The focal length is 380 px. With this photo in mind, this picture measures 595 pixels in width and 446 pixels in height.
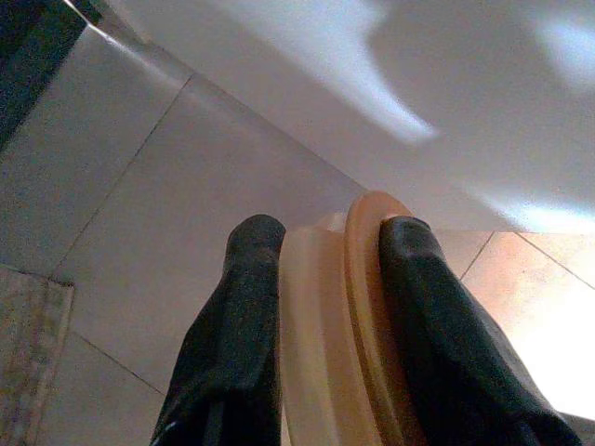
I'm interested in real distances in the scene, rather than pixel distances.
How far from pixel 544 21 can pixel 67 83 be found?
744mm

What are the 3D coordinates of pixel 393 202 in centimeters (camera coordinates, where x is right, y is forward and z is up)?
(2.7, 10.9, 0.6)

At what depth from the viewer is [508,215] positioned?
39.5cm

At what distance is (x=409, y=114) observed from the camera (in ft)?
1.02

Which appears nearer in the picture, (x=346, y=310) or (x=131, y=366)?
(x=346, y=310)

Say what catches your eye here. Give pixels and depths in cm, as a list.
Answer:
- round peach-coloured plastic lid [344, 315]: 7.2 cm

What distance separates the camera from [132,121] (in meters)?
0.66

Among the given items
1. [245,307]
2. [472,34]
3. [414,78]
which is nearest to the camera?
[245,307]

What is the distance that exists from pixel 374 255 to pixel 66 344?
0.75 m

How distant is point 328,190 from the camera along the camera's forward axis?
65.5cm

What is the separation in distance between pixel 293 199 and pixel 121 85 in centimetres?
36.4

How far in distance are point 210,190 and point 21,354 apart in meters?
0.44

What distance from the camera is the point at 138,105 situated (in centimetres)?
66.4

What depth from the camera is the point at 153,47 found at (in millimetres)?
664

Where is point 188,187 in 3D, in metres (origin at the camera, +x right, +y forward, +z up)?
(-0.197, 0.664, 0.062)

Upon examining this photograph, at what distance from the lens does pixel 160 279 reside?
2.177ft

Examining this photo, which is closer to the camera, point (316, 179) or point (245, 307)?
point (245, 307)

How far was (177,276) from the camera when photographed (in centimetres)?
66.4
